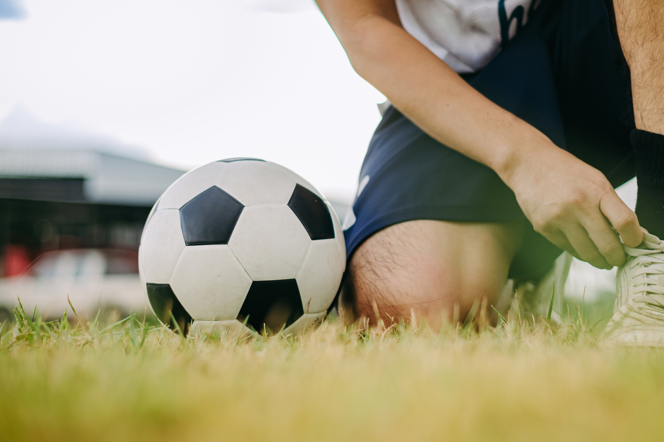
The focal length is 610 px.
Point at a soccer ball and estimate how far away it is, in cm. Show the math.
Location: (241, 250)
Opposite edges: (140, 254), (344, 248)
Apparent span = √((344 − 140)² + (254 − 248)²) = 204 px
Physical span ≈ 23.2 cm
Distance = focal length × physical span / apparent span = 610 × 23.2 / 204 = 69.4 cm
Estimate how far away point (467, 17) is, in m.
0.88
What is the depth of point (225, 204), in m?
0.70
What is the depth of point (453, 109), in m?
0.72
